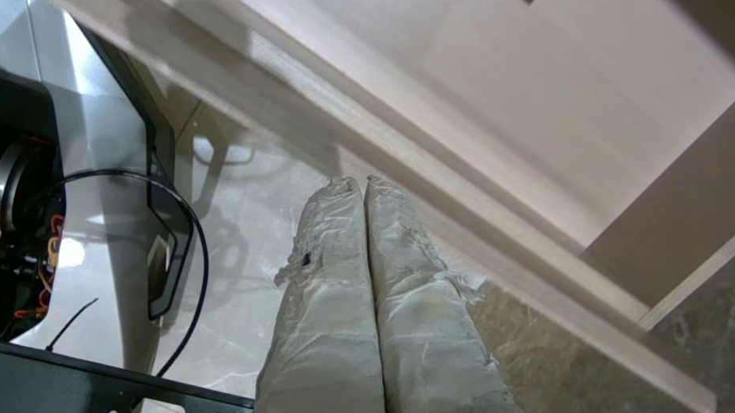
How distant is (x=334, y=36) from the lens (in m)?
0.488

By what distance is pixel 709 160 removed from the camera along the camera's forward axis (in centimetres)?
57.8

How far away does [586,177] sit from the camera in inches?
23.28

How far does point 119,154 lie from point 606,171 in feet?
1.741

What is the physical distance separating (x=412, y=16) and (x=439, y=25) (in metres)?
0.028

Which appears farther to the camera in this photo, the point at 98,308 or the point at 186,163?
the point at 186,163

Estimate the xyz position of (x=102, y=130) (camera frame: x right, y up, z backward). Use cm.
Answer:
(-27.3, 7.8, -50.4)

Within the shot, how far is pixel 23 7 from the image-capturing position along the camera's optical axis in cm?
43.2

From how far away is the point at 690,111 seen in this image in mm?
579

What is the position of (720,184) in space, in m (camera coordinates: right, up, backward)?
(0.359, 0.022, -0.559)

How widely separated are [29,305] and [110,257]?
0.428ft

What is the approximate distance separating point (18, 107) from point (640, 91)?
62.5cm

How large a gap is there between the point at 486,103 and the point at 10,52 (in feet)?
1.509

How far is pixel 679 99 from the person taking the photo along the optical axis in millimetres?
570

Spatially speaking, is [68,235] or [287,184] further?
[287,184]

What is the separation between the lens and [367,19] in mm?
486

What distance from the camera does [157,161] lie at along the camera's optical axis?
568 mm

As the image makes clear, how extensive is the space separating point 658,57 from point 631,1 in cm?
6.8

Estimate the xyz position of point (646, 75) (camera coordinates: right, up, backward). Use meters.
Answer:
(0.281, 0.132, -0.553)

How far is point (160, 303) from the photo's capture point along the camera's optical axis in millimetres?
641

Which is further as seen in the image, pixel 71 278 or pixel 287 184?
pixel 287 184
